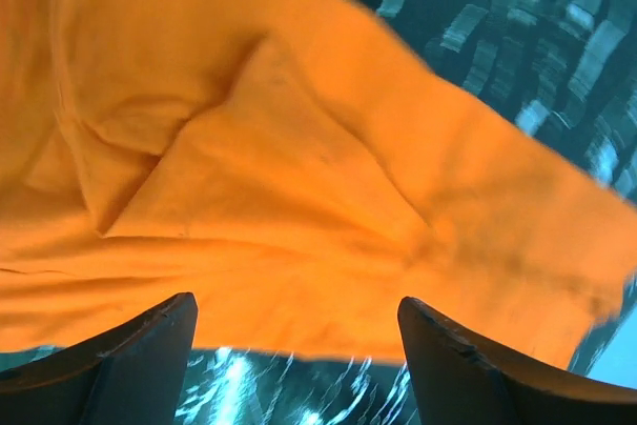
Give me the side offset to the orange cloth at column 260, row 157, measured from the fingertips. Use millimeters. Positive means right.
-20

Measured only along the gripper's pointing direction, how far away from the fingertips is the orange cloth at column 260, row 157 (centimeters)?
8.8

